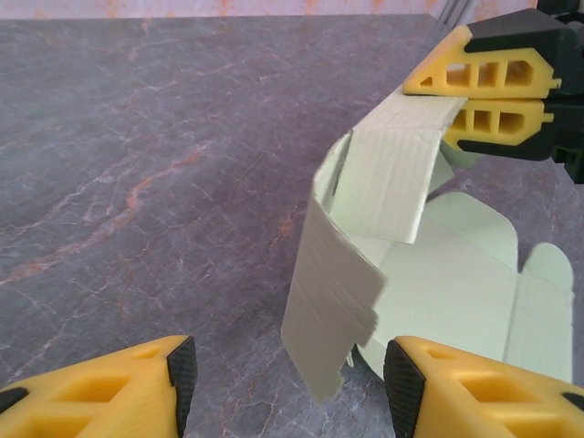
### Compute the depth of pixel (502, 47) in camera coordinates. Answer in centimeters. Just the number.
14.5

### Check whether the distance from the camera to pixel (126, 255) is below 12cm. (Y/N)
N

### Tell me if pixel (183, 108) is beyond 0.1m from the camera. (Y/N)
Y

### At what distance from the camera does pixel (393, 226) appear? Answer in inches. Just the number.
5.2

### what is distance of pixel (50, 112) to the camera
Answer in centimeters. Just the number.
29.5

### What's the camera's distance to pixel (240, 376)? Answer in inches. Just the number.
7.8

